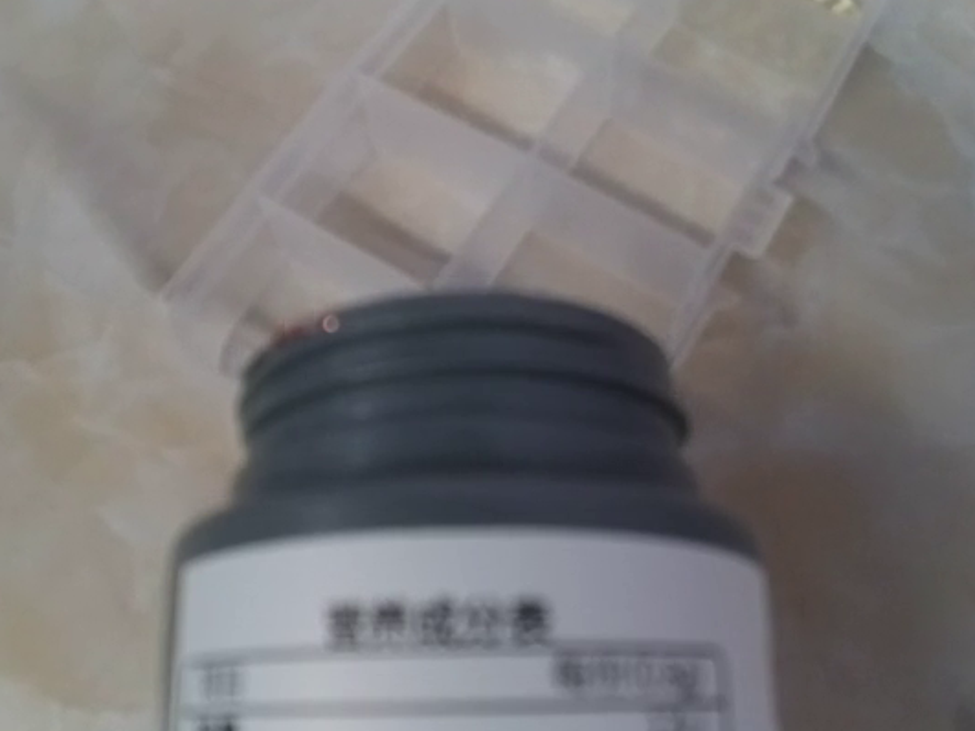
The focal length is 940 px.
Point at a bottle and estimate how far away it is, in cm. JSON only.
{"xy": [461, 414], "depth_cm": 6.8}
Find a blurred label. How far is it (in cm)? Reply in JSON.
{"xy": [470, 689], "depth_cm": 5.3}
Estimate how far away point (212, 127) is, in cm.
16.2
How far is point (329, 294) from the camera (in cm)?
14.9
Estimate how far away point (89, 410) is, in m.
0.146
